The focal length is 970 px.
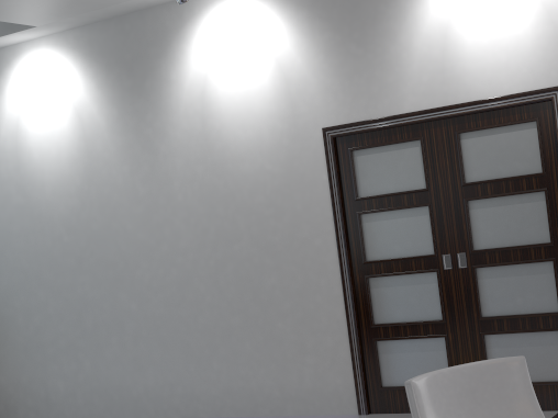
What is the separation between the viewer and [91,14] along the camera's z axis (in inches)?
305

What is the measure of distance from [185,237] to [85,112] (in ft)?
4.57

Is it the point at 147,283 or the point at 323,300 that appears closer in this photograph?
the point at 323,300

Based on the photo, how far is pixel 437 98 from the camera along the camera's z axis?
6.42m

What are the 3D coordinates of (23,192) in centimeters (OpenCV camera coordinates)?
(-215, -13, 860)

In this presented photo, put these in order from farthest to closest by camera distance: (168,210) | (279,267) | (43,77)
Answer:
(43,77) → (168,210) → (279,267)

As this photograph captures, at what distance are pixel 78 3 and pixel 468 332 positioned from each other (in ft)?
12.1

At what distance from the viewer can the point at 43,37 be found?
836 centimetres

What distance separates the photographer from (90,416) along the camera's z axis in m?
8.33

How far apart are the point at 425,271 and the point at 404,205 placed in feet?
1.55

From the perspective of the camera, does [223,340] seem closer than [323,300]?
No

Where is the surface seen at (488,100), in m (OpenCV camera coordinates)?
(1.35, -0.70, 6.21)

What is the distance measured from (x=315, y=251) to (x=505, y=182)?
1.52m

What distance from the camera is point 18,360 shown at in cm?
877

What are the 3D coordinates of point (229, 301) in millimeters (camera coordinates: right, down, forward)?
(-375, 703, 7470)

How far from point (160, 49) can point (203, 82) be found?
482 millimetres

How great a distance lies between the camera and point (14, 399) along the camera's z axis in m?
8.82

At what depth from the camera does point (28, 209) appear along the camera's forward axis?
8.59 m

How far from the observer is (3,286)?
8813mm

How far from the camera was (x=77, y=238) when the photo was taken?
27.2 feet

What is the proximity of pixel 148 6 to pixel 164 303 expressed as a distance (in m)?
2.30

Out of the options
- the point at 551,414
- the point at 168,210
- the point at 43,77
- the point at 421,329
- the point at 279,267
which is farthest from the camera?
the point at 43,77

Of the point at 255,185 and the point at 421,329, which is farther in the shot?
the point at 255,185
